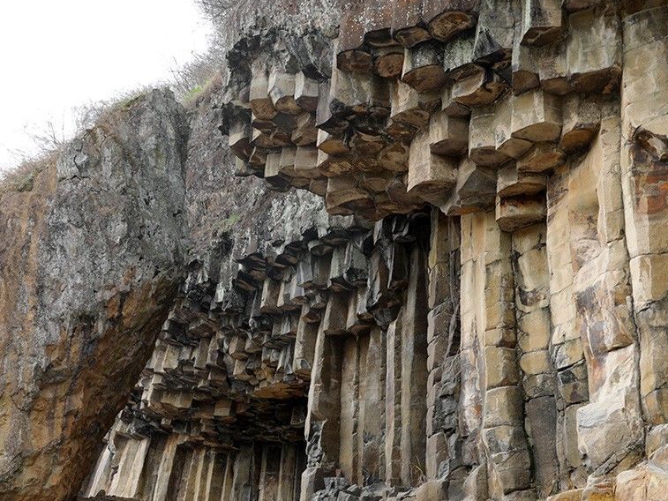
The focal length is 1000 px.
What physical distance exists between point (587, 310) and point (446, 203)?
3195 mm

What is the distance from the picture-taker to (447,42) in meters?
12.0

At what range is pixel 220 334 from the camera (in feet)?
77.4

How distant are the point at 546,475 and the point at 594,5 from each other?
17.1 feet

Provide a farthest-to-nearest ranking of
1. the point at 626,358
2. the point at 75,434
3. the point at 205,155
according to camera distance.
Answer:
the point at 205,155 > the point at 75,434 > the point at 626,358

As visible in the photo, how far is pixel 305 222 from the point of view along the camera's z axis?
19544mm

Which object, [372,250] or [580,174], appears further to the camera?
[372,250]

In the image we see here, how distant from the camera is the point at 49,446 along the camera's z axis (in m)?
17.9

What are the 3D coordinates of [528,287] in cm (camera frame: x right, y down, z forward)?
(241, 47, 1247)

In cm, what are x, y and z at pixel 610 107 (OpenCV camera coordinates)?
(304, -158, 1110)

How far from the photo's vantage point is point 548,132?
11492mm

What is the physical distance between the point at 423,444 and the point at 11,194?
9.50 meters

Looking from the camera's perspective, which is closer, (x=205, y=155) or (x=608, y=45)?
(x=608, y=45)

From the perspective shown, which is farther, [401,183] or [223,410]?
[223,410]

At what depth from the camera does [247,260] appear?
21.0 m

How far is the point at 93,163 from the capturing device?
1971 cm

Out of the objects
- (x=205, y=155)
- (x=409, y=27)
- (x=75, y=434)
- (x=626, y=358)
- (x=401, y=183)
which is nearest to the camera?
(x=626, y=358)

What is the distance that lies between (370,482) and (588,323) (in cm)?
817

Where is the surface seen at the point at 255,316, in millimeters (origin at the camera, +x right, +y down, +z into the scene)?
(-1731, 1449, 21977)

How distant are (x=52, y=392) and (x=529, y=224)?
9.78 m

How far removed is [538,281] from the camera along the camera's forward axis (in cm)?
1242

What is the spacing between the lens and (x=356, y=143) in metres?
13.5

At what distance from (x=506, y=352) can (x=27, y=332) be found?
9886 mm
